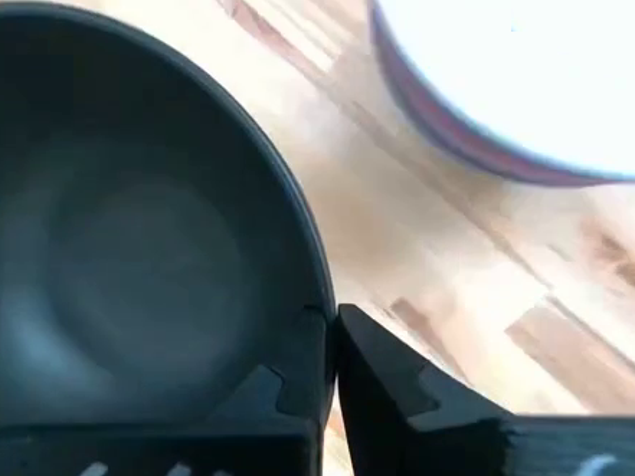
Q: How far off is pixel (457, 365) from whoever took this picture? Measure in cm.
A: 33.1 centimetres
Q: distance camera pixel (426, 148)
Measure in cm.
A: 32.0 centimetres
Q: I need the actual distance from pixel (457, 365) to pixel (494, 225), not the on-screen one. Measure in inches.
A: 4.0 inches
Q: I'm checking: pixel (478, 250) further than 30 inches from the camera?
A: no
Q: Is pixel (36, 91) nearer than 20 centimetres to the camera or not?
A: yes
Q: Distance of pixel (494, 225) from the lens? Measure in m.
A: 0.315 metres
